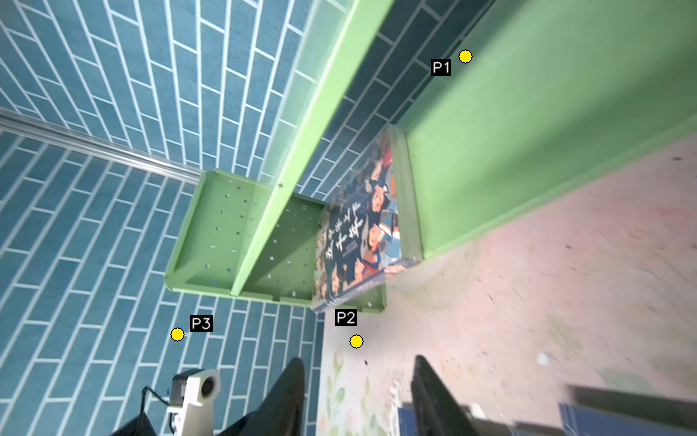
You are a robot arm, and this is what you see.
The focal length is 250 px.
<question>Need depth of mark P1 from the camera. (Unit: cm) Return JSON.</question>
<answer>{"result_cm": 25.6}</answer>
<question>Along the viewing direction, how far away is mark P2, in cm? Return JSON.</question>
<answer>{"result_cm": 53.8}</answer>
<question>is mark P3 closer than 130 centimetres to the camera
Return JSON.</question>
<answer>{"result": true}</answer>
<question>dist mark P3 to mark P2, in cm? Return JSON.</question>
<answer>{"result_cm": 43.7}</answer>
